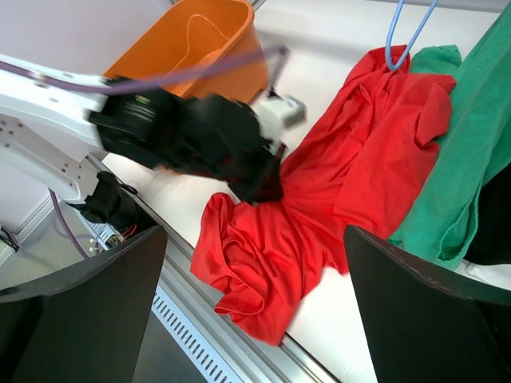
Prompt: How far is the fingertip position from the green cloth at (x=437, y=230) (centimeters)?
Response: 28.2 cm away.

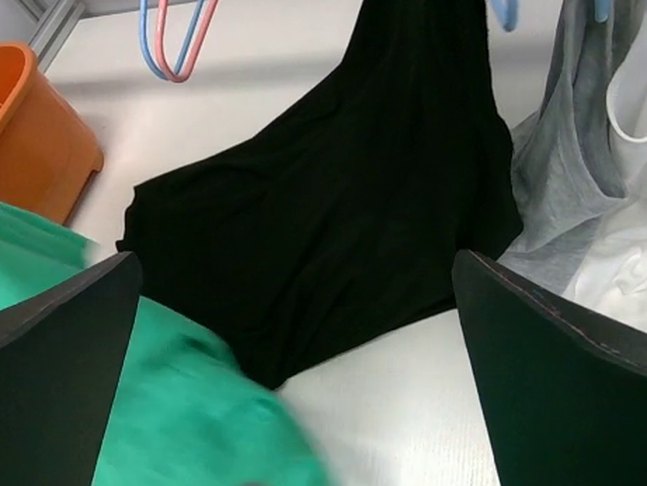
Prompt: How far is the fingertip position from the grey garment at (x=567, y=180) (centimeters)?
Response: 25.5 cm away.

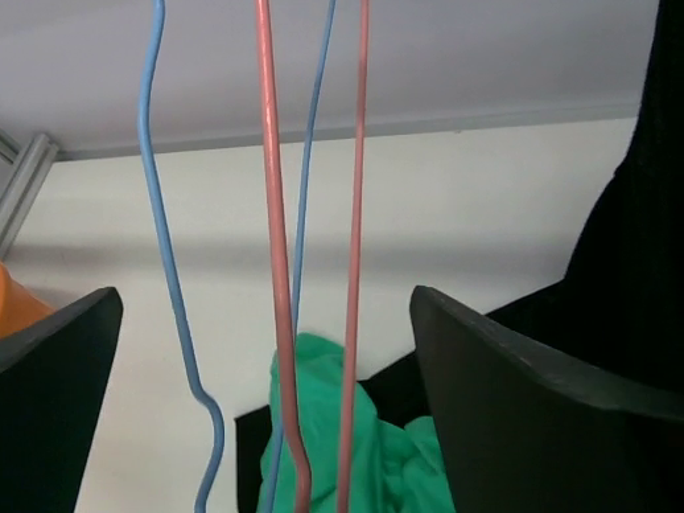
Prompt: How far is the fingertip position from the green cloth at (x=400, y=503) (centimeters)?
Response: 31.7 cm away.

